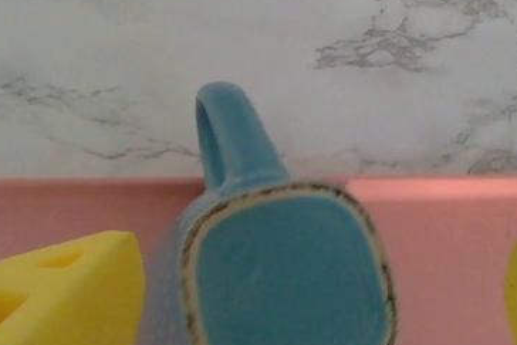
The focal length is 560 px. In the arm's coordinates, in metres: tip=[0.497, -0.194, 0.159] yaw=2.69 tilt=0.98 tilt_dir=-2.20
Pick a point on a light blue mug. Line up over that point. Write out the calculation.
Light blue mug: at (270, 317)
Spot straight below the gripper: (285, 285)
Offset right in the image ≈ -0.002 m
Offset up in the image ≈ -0.007 m
Image right, in the arm's axes = (cos(yaw), sin(yaw)) = (cos(2.69), sin(2.69)) = (-0.900, 0.436)
Image up, in the arm's axes = (-sin(yaw), cos(yaw)) = (-0.436, -0.900)
Move = offset right × image right + offset up × image up = -0.002 × (-0.900, 0.436) + (-0.007) × (-0.436, -0.900) = (0.005, 0.005) m
New position = tip + move = (0.497, -0.194) + (0.005, 0.005) = (0.502, -0.189) m
Length of the move = √(0.005² + 0.005²) = 0.007 m
Already lined up (within 0.02 m)? 0.007 < 0.02, so yes
